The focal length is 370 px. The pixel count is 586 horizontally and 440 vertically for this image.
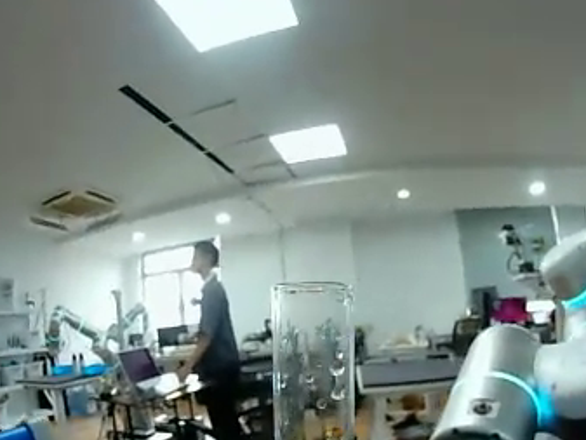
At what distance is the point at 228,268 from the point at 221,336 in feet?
11.487

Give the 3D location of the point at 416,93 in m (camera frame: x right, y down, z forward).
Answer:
(0.896, -1.007, 2.594)

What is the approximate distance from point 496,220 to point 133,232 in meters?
5.273

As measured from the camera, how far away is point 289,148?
3.354m

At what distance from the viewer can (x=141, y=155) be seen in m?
3.129

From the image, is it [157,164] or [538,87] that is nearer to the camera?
[538,87]

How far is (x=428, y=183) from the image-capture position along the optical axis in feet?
13.599

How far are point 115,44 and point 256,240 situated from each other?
415.9 cm

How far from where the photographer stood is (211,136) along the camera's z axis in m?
3.048

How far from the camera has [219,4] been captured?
5.275ft

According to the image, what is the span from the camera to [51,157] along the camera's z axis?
272.4 centimetres

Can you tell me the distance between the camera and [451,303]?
15.745 ft

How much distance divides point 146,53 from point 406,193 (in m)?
3.470

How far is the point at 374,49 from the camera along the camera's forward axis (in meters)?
2.137

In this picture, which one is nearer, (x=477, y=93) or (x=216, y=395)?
(x=216, y=395)

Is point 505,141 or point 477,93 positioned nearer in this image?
point 477,93

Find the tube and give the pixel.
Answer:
(312, 385)

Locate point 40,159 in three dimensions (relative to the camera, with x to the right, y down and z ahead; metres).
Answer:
(-2.173, -0.684, 2.679)
